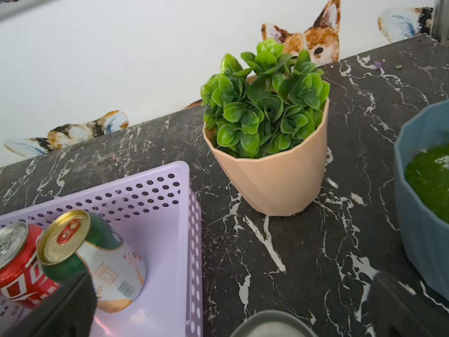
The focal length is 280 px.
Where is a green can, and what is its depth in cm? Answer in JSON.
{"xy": [79, 245], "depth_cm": 26.4}
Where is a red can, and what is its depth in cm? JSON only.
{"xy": [8, 267], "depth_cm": 27.6}
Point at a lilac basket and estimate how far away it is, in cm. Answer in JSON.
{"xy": [151, 336], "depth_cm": 29.6}
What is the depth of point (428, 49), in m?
0.474
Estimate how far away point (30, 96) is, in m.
0.581
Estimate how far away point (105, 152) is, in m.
0.564
